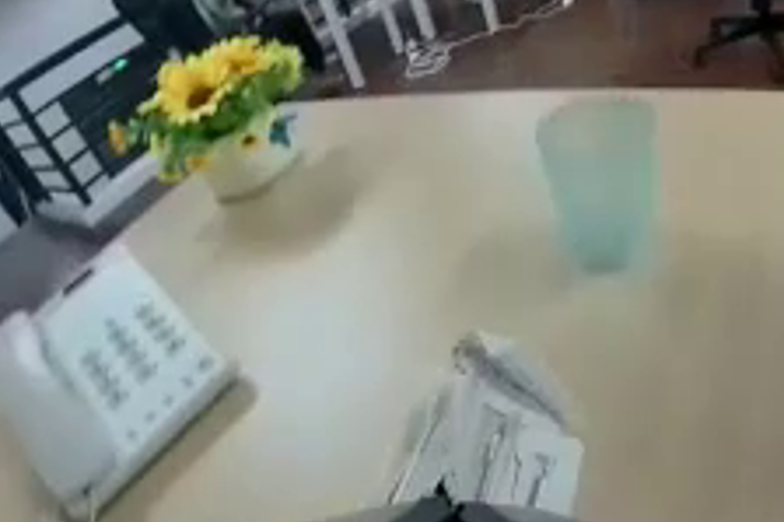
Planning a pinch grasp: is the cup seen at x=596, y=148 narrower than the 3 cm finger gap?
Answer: nope
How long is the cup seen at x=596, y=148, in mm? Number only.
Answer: 121
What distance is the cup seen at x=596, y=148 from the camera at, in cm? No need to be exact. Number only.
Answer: 33
